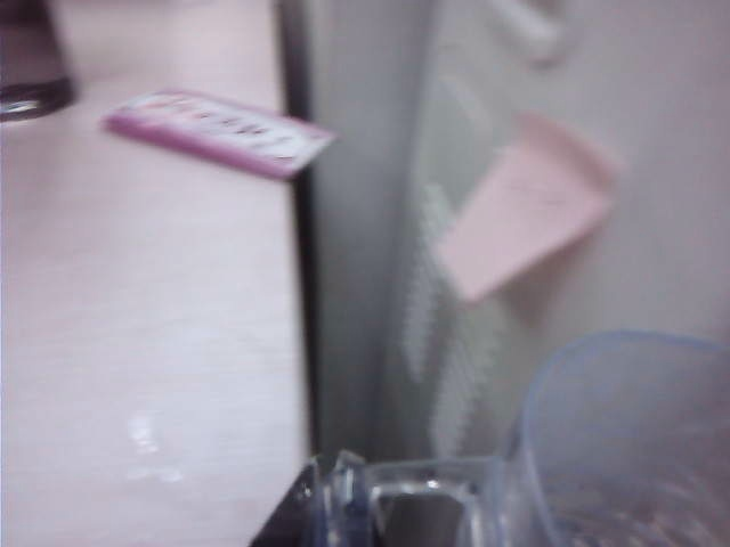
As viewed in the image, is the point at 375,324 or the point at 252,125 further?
the point at 375,324

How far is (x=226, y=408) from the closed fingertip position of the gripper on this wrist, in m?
0.107

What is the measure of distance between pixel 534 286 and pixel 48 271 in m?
0.220

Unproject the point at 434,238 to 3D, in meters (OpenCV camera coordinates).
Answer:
(0.040, -0.025, 0.352)

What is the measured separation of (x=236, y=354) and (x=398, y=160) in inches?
9.33

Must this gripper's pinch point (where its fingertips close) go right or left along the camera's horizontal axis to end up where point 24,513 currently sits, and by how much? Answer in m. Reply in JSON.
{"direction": "left", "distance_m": 0.099}

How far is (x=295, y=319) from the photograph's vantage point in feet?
0.741

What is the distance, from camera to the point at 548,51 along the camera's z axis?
0.658 ft

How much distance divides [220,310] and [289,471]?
82mm

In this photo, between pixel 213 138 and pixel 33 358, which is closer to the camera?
pixel 33 358

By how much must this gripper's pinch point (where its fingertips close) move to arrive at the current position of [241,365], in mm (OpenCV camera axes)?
(-44, -2, 111)

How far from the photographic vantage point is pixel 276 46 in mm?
476

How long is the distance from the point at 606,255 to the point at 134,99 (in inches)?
13.44

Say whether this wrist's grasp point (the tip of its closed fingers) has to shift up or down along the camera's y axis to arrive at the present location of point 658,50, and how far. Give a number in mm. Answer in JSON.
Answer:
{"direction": "up", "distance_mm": 101}

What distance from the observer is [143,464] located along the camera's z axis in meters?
0.174

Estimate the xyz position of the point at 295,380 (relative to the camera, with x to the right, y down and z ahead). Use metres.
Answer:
(-0.031, 0.041, 0.202)

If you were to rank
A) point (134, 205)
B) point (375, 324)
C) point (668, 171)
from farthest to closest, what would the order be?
point (375, 324), point (134, 205), point (668, 171)

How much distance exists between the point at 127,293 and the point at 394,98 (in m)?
0.228

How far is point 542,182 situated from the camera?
0.199m

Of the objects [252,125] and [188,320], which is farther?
[252,125]

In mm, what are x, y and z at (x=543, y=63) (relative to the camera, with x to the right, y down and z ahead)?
(66, -83, 204)

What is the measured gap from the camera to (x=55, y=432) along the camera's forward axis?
18.1 centimetres

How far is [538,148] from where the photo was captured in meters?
0.206

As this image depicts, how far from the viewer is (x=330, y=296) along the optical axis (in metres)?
0.503

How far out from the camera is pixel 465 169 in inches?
11.42

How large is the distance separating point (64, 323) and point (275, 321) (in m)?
0.087

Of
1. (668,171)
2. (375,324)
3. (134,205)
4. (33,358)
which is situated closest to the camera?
(668,171)
